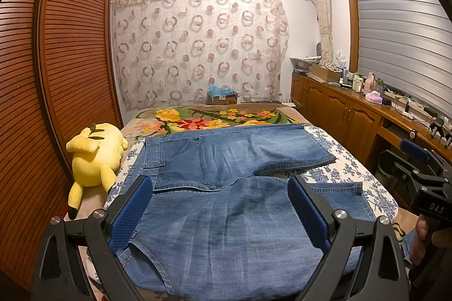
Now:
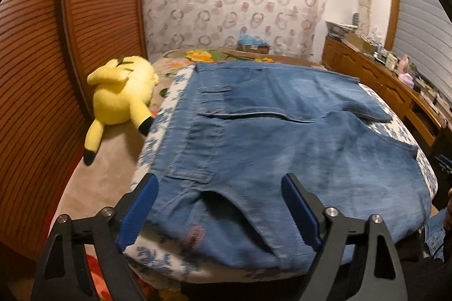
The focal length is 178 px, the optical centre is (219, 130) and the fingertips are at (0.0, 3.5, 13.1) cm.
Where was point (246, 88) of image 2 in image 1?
[178, 161]
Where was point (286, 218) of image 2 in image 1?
[178, 263]
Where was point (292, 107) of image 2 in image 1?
[211, 176]
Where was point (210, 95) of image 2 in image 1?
[149, 170]
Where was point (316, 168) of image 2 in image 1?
[207, 230]
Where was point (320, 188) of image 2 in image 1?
[210, 245]
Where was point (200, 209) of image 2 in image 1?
[128, 253]
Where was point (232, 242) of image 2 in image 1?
[144, 274]
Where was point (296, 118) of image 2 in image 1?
[207, 188]
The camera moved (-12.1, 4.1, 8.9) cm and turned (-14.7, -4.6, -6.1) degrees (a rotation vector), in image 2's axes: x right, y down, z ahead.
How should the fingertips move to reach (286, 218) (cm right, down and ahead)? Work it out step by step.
Same point in image 1: (178, 263)
Lens distortion: too large to triangulate
Depth ≈ 14.4 cm
Right of the camera ≈ 6.4 cm
Down from the camera ≈ 8.3 cm
Offset = (right, down, depth) - fingertips = (6.4, 8.3, 14.4) - (0.0, 3.5, 13.1) = (6.4, 4.8, 1.3) cm
Between the fingers? no
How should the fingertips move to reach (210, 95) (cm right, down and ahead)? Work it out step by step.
Same point in image 1: (149, 170)
Lens distortion: too large to triangulate
Depth ≈ 32.7 cm
Right of the camera = (x - centre x) × depth / focal length = (210 - 219) × 32.7 / 178 = -1.7 cm
Down from the camera = (y - centre y) × depth / focal length = (95 - 130) × 32.7 / 178 = -6.4 cm
Offset = (right, down, depth) - fingertips = (-1.7, -6.4, 32.7) - (0.0, 3.5, 13.1) = (-1.7, -9.9, 19.6) cm
Between the fingers? no
